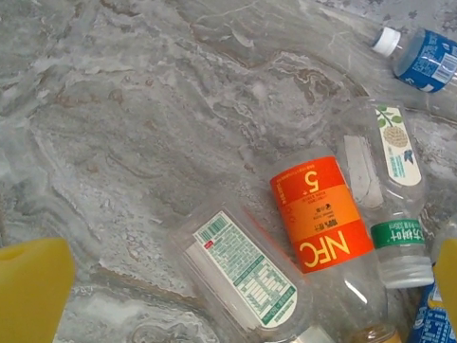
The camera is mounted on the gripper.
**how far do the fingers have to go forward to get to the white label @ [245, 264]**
Approx. 10.5 cm.

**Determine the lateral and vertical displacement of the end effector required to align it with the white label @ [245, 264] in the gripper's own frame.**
Left: 0.5 cm, down: 11.3 cm.

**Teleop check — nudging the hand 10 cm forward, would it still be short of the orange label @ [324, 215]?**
Yep.

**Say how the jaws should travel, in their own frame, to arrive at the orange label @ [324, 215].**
Right: 5.2 cm, down: 10.7 cm, forward: 14.5 cm.

